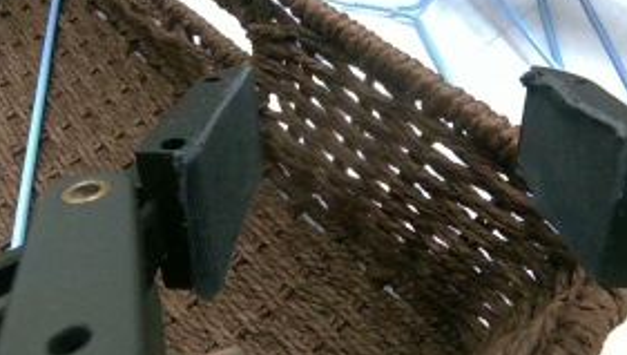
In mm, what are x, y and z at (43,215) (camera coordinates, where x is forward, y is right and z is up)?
(73, -38, -5)

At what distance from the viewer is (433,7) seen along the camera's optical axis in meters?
0.34

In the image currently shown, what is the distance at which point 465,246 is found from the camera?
6.26 inches

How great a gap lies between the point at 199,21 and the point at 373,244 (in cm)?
13.2

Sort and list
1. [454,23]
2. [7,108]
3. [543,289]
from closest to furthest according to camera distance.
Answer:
[543,289] → [7,108] → [454,23]

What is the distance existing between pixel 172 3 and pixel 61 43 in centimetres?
10.5

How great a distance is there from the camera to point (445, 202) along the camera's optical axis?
156 mm

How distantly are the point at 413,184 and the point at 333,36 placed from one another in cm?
5.6

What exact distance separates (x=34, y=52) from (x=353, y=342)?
0.820 ft

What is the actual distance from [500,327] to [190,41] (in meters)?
0.18

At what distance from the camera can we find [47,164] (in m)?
0.26

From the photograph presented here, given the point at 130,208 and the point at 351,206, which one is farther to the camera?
the point at 351,206

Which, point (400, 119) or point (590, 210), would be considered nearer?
point (590, 210)

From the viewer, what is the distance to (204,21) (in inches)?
9.09

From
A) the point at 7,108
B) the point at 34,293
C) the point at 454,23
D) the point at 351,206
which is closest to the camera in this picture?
the point at 34,293

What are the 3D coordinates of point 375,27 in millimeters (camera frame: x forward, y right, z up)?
(321, 43, 102)

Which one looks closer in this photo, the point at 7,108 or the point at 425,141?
the point at 425,141

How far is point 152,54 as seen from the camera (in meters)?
0.29

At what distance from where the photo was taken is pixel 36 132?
260 millimetres

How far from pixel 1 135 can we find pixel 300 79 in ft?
0.58

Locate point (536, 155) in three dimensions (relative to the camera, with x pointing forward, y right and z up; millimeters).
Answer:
(102, 49, 5)

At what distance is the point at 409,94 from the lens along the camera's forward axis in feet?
0.47

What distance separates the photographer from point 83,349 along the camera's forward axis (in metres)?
0.05
